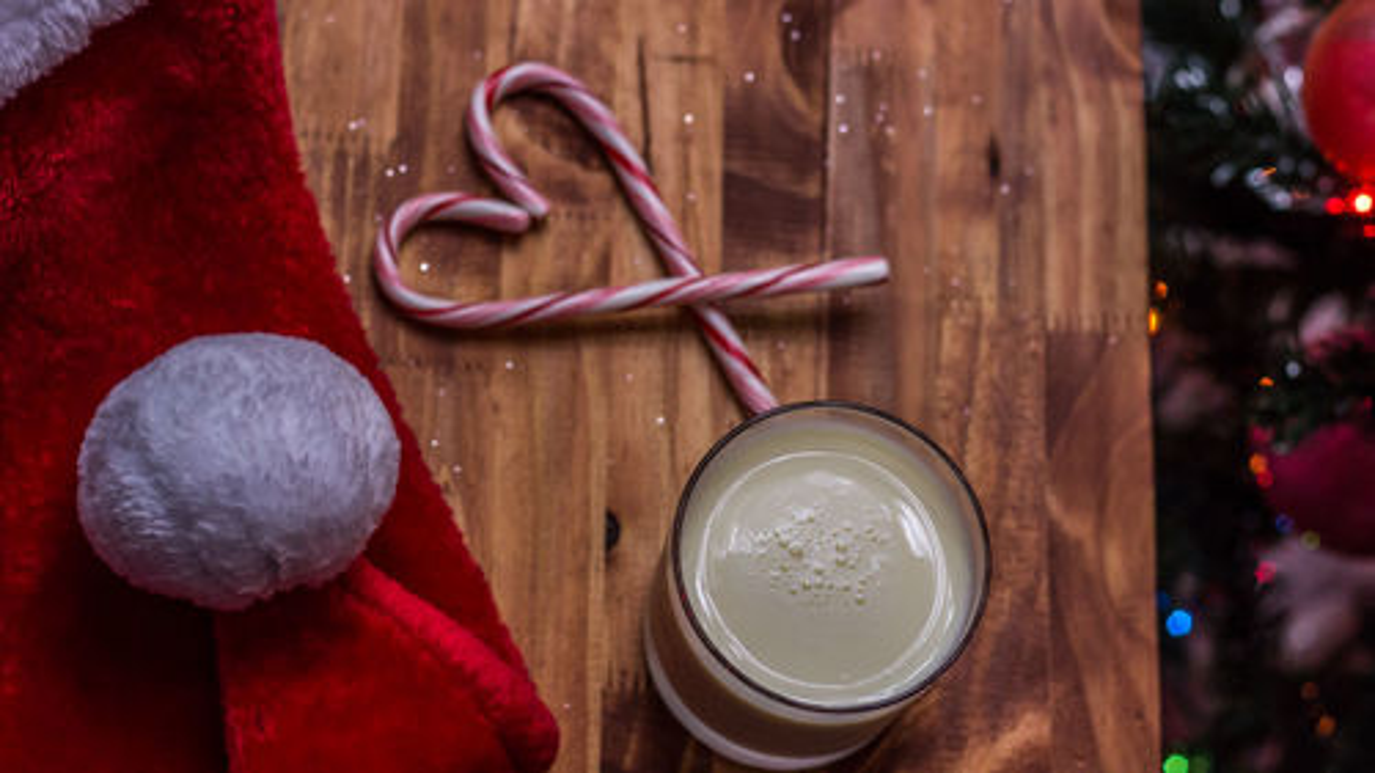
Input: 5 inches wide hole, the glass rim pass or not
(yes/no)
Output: yes
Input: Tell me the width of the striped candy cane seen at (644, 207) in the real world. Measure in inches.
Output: 2.1
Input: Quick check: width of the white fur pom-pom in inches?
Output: 3.1
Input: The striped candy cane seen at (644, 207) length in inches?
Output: 5.3
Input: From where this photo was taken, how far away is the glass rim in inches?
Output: 20.8
